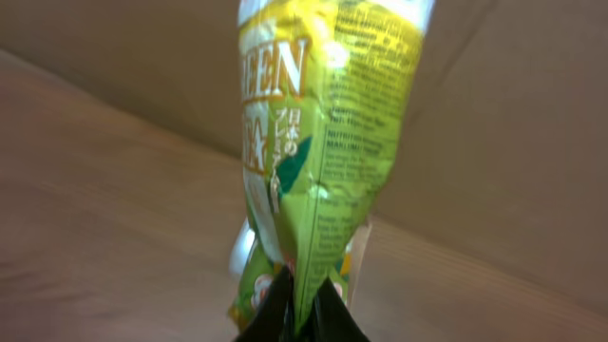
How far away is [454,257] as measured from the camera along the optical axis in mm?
450

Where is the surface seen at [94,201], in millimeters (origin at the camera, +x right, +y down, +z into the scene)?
(-276, 43, 409)

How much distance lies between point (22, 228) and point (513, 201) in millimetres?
605

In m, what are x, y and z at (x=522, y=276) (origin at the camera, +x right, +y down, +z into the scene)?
(0.328, 0.159, 0.451)

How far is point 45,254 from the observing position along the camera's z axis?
0.361 metres

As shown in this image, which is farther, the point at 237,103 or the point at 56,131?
the point at 56,131

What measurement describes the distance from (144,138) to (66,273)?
21.5 cm

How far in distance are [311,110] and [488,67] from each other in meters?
0.273

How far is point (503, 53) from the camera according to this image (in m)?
0.262

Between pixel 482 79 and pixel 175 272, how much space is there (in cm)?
39.4

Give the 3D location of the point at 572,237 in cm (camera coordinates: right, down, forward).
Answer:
(34.3, 8.7, 38.7)

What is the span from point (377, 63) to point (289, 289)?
57 mm

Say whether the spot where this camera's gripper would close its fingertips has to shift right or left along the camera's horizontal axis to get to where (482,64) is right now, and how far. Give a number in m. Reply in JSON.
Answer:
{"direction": "right", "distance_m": 0.162}

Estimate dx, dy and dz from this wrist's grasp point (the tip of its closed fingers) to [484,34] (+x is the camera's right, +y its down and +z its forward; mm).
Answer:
(154, -148, 162)

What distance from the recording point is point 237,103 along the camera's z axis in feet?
1.385

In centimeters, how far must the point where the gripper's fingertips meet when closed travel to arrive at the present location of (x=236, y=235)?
33.7

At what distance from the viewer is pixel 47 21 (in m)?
0.437

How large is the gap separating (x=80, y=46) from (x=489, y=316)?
0.693 metres

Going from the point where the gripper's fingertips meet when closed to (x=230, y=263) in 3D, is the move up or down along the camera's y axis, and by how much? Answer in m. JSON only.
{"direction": "down", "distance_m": 0.085}

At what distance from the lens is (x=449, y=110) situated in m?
0.319

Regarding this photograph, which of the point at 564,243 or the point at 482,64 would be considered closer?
the point at 482,64

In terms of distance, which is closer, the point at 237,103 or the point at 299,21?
the point at 299,21

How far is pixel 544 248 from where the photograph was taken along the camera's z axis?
0.419m

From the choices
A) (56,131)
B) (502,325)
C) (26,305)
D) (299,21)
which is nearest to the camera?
(299,21)

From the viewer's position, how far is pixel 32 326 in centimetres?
31.8

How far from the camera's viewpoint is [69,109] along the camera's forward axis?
0.492 m

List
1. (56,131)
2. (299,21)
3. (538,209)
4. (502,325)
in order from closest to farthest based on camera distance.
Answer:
(299,21), (538,209), (502,325), (56,131)
